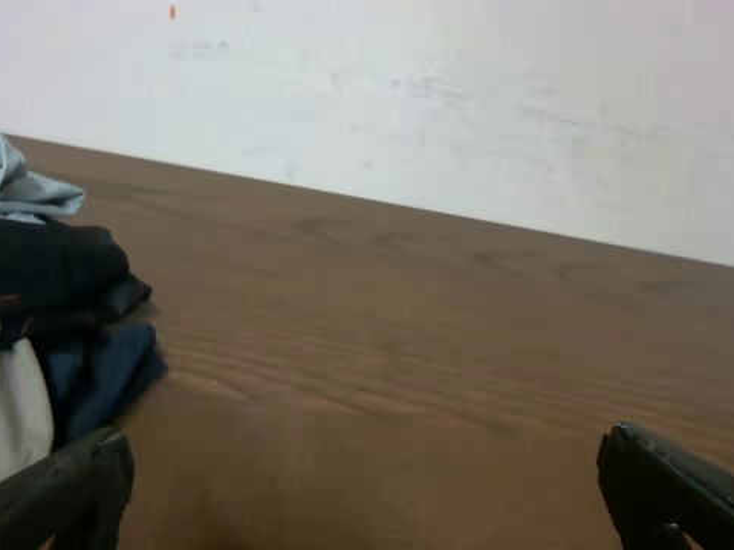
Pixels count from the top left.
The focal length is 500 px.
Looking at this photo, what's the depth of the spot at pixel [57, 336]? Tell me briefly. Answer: About 26.6cm from the camera.
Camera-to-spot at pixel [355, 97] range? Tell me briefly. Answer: Close to 55.0cm.
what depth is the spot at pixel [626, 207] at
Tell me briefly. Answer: Roughly 61.4cm.
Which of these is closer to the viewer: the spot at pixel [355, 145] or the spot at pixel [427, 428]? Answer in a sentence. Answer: The spot at pixel [427, 428] is closer to the camera.
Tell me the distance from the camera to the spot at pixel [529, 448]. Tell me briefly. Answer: Maybe 32.5cm.
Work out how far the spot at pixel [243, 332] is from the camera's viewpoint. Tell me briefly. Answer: Maybe 36.9cm.
